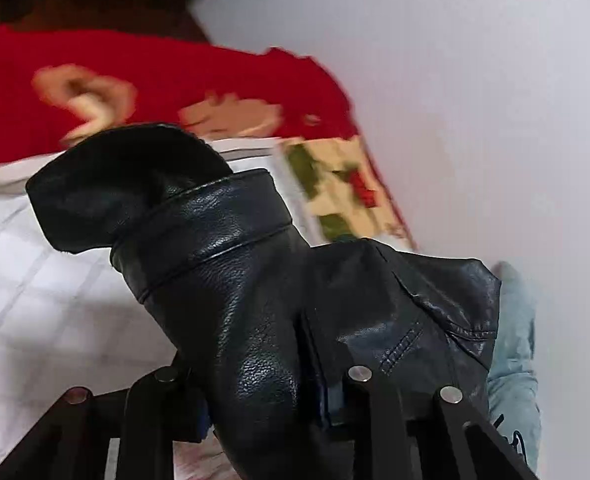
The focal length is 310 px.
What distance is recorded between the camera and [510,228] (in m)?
1.085

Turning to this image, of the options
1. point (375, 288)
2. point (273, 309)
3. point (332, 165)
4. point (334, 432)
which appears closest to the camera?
point (334, 432)

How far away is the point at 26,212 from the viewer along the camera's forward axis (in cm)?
21.4

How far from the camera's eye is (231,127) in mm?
534

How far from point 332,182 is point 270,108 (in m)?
0.262

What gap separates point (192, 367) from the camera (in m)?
0.085

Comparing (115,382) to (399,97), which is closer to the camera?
(115,382)

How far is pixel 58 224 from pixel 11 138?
0.274 metres

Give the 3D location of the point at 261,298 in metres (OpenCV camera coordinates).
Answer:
(-0.010, 0.018, 0.095)

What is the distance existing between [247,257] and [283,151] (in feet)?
1.968

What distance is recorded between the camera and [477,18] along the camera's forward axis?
2.742 ft

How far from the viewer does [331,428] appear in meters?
0.070

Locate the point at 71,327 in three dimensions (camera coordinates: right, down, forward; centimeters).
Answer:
(-20.7, 8.5, 22.3)

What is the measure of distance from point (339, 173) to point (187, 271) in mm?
830

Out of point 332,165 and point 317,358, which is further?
point 332,165

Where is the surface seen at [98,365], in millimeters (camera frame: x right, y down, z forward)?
(-185, 123, 232)

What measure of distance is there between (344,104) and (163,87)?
0.920 meters

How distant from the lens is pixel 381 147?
124.9cm

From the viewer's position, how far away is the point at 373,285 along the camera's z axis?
5.67 inches

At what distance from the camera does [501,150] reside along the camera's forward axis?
1.009 meters

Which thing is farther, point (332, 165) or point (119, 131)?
point (332, 165)

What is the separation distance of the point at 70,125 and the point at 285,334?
35.9cm

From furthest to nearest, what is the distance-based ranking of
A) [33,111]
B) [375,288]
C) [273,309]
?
1. [33,111]
2. [375,288]
3. [273,309]
